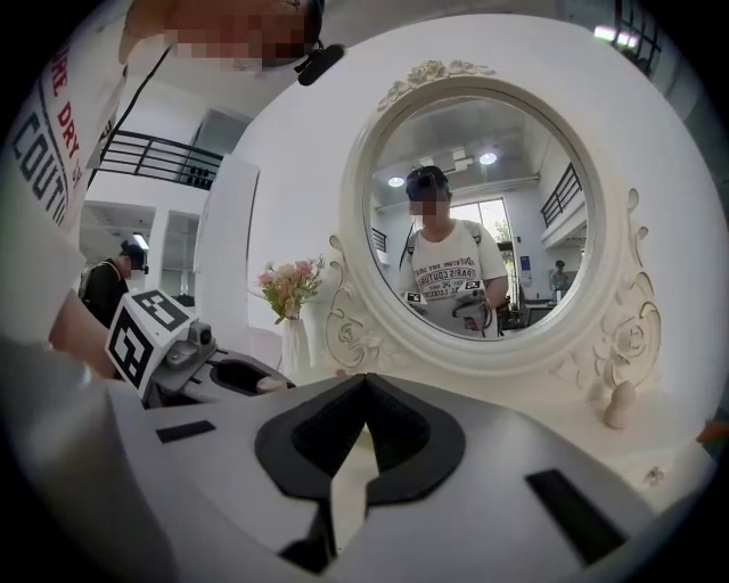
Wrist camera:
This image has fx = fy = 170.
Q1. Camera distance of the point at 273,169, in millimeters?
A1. Its depth is about 748 mm.

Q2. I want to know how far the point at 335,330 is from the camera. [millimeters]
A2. The camera is 395 mm from the point at 335,330.

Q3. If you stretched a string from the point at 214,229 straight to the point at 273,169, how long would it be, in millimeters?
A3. The distance is about 460 mm.

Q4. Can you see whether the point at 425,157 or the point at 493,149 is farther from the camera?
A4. The more distant is the point at 425,157.

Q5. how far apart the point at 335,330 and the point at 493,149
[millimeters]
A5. Around 517 mm.

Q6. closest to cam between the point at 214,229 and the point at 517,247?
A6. Pretty sure it's the point at 517,247.

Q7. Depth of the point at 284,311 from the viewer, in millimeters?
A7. Maybe 379 mm.

